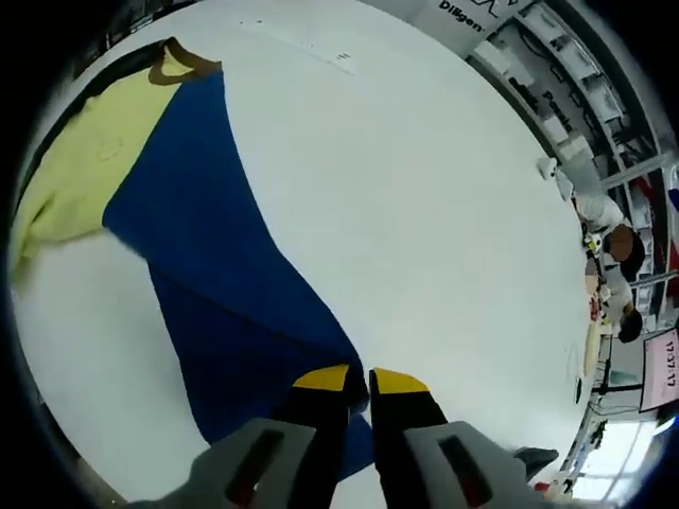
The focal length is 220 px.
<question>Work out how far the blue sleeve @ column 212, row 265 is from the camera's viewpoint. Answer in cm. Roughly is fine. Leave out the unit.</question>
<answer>11</answer>
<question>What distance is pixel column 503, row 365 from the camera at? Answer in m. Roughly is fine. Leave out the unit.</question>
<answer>0.19</answer>
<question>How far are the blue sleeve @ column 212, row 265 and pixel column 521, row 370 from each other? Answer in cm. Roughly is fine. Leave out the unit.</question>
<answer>35</answer>
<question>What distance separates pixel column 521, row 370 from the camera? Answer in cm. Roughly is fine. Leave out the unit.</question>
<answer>21</answer>
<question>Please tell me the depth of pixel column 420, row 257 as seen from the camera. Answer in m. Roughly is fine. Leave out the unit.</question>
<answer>0.17</answer>
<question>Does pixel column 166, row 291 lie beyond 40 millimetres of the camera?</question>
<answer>yes</answer>
